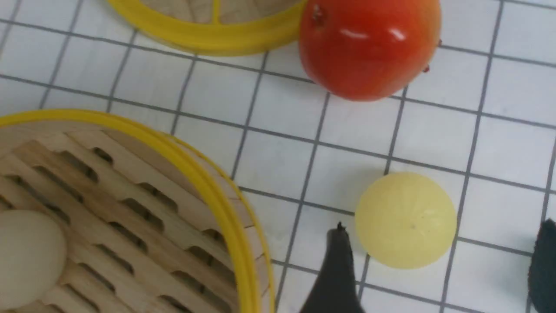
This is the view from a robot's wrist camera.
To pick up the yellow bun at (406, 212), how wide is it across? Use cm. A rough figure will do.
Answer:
Approximately 5 cm.
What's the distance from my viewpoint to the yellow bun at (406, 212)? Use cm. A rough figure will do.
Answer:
Approximately 21 cm.
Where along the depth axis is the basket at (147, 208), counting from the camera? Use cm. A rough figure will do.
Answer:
About 24 cm.
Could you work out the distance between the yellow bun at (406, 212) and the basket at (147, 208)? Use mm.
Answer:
About 150 mm, straight-line.
